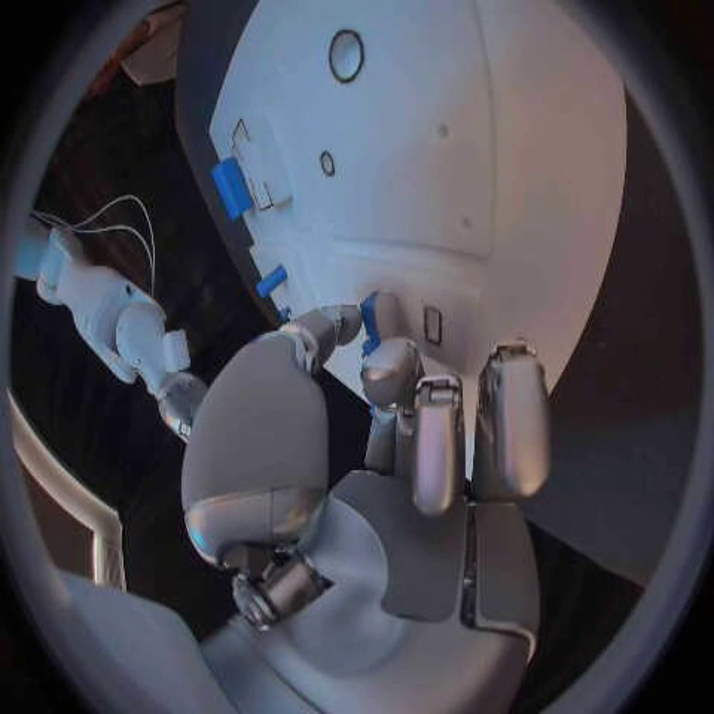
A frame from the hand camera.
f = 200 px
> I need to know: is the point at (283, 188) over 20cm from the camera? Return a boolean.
False
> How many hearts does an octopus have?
Three hearts
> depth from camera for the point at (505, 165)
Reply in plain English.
The point at (505, 165) sits 4.8cm from the camera.
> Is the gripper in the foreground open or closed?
Partly closed, with fingers curled
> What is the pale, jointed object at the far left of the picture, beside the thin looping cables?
It appears to be part of another robotic arm.
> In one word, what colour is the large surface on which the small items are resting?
White
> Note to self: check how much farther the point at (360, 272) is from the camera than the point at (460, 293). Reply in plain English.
The depth of the point at (360, 272) exceeds that of the point at (460, 293) by 4.9cm.
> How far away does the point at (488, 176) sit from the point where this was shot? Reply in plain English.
From where the picture was taken, the point at (488, 176) is about 5.4cm away.
